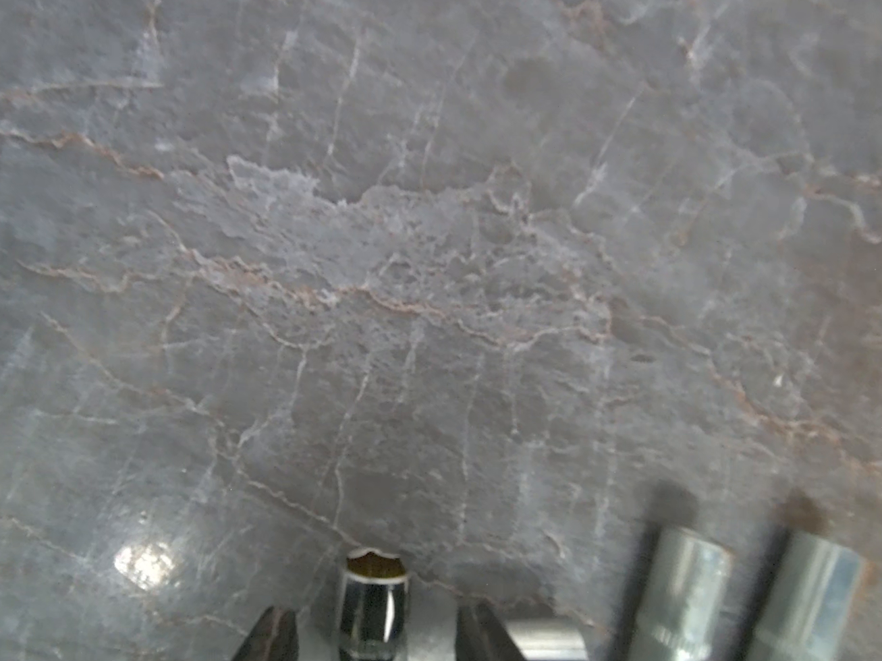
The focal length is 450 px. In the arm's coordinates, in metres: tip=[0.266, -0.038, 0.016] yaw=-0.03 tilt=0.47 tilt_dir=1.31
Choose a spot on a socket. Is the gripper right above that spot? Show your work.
Socket: pixel (370, 641)
Where the gripper would land: (375, 624)
Offset right in the picture ≈ -0.001 m
Offset up in the picture ≈ -0.002 m
Picture right, in the arm's axes = (cos(yaw), sin(yaw)) = (cos(-0.03), sin(-0.03)) = (1.000, -0.030)
Picture up, in the arm's axes = (-sin(yaw), cos(yaw)) = (0.030, 1.000)
Move = offset right × picture right + offset up × picture up = -0.001 × (1.000, -0.030) + (-0.002) × (0.030, 1.000) = (-0.001, -0.002) m
Target = tip + move = (0.266, -0.038) + (-0.001, -0.002) = (0.265, -0.040) m
Distance to move = √((-0.001)² + (-0.002)²) = 0.002 m
Lined up (within 0.02 m)? 0.002 < 0.02, so yes
